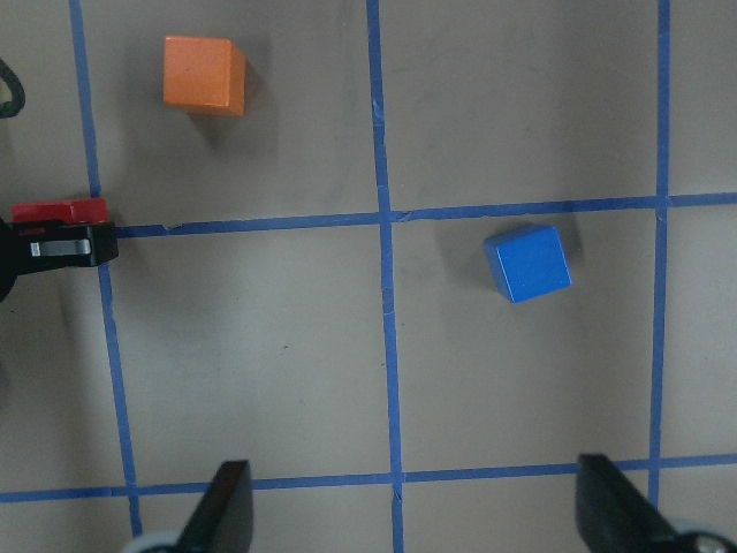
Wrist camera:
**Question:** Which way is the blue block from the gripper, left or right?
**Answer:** Right.

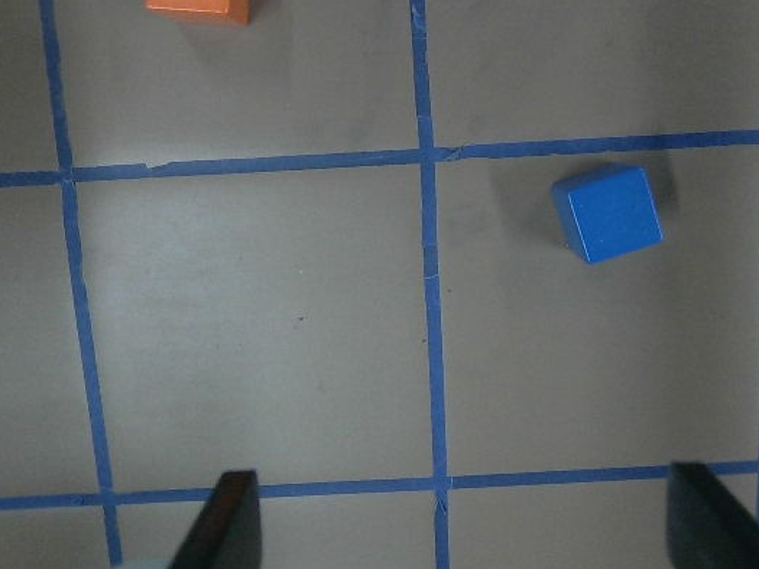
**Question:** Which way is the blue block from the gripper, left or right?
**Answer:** Right.

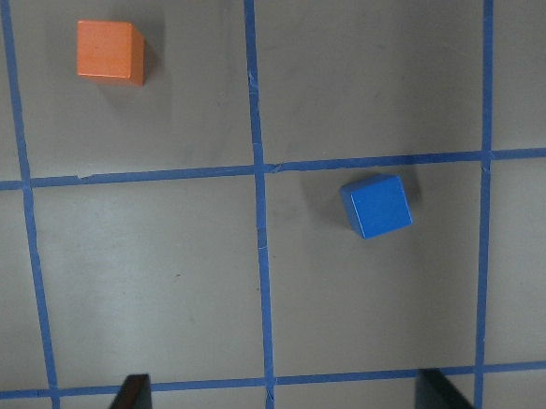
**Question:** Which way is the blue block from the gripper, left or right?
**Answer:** Right.

